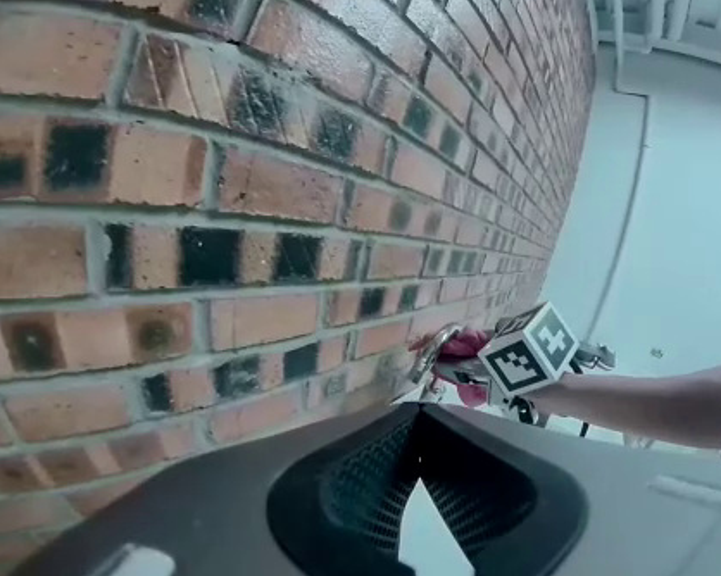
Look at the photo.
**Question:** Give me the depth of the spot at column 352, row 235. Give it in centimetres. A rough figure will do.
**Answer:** about 28 centimetres

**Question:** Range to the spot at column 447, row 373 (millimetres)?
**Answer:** about 333 millimetres

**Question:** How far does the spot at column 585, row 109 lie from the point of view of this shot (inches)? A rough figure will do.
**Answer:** about 36 inches

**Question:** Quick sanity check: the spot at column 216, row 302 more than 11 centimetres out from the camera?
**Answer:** yes

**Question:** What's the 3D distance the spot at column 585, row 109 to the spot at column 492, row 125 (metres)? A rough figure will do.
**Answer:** about 1.30 metres

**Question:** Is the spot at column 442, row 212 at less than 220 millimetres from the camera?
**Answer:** no

